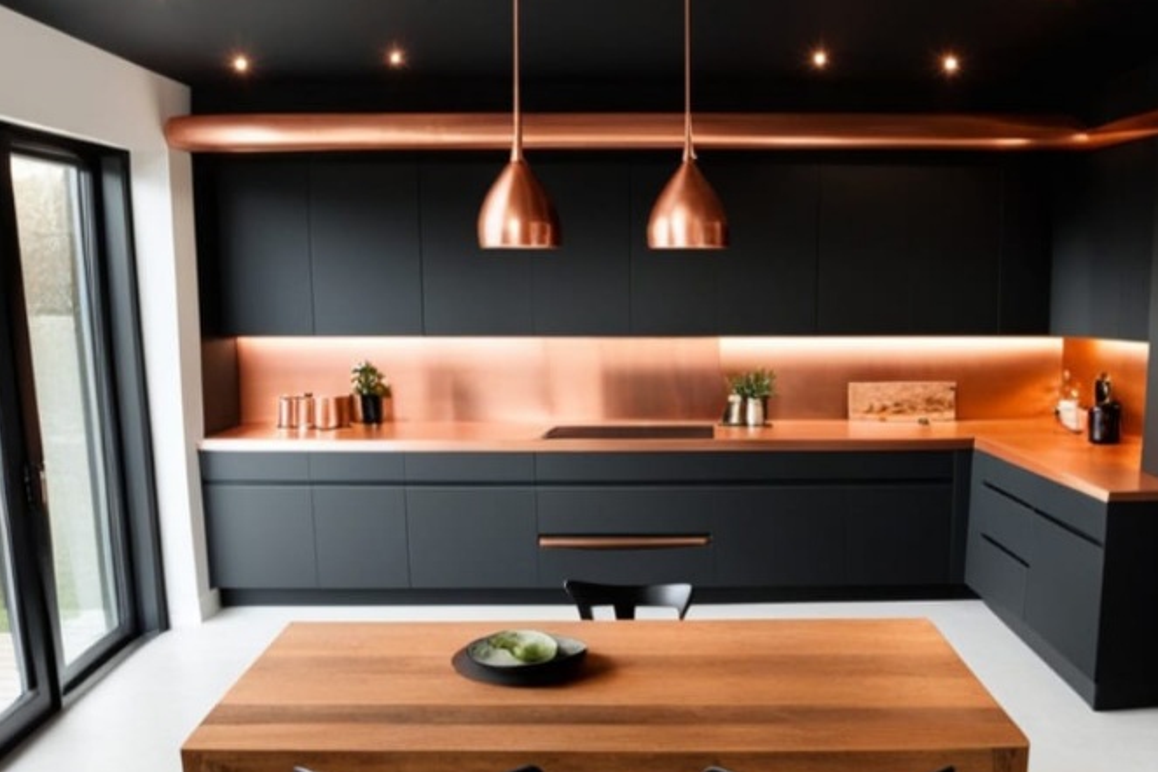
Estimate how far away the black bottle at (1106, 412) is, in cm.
423.0
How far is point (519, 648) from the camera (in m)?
2.26
